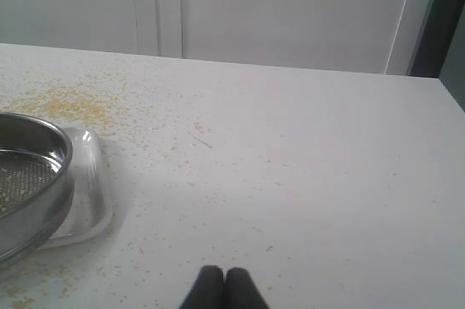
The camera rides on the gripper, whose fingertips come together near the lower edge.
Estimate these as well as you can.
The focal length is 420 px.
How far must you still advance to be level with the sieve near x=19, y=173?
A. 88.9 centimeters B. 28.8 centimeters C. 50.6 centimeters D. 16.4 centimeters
B
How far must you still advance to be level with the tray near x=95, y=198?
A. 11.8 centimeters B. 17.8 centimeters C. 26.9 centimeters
C
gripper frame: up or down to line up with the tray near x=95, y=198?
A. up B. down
B
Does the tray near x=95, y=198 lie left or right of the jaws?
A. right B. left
B
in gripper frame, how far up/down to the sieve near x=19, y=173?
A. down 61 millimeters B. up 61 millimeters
A
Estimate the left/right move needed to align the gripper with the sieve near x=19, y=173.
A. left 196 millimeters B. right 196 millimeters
A
